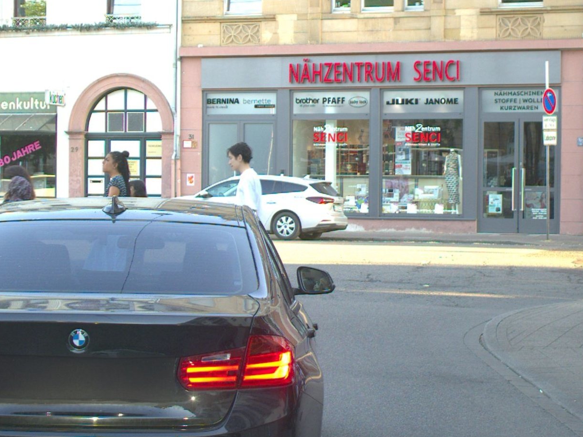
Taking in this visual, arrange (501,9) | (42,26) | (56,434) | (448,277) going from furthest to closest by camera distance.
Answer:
(42,26), (501,9), (448,277), (56,434)

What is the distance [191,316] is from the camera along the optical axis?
5947 mm

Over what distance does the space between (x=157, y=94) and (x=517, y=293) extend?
2342 cm

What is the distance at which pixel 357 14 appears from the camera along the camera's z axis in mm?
40842

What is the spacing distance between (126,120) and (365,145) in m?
6.43

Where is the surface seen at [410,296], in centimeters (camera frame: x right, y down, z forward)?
(149, 96, 2048)

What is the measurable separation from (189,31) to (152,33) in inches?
41.8

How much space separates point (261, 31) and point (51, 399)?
3640 centimetres

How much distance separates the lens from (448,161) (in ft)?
142

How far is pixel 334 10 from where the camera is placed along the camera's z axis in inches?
1616

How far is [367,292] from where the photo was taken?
20918mm

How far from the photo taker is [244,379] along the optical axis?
5.93 meters

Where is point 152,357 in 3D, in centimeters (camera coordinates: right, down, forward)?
(-50, 49, 585)

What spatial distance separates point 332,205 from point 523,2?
740 cm

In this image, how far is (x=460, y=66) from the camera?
39.8 metres

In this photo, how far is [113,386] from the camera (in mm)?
5819

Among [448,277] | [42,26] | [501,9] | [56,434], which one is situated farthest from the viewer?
[42,26]

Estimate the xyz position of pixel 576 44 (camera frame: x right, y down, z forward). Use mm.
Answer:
(6713, -4078, 38700)

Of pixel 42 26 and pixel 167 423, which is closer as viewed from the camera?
pixel 167 423

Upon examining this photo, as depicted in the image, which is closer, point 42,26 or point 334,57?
point 334,57

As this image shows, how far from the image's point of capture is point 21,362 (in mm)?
5849

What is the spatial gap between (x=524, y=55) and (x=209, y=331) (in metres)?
34.2
